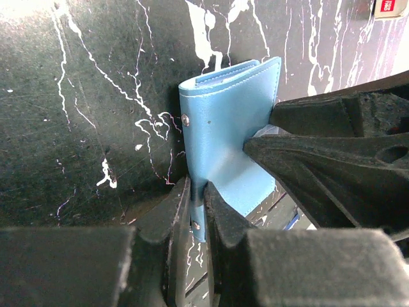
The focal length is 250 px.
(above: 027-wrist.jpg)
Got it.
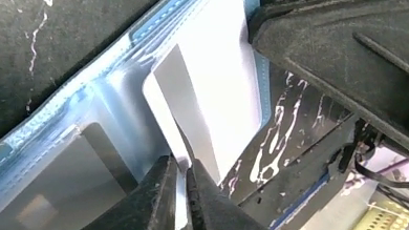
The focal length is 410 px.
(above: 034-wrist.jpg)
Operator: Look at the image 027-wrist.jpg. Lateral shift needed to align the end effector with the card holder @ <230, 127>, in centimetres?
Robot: 1.9 centimeters to the right
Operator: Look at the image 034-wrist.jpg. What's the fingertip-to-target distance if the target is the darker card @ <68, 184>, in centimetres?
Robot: 4.5 centimeters
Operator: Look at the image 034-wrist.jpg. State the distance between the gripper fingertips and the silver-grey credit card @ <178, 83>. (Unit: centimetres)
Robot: 3.2 centimeters
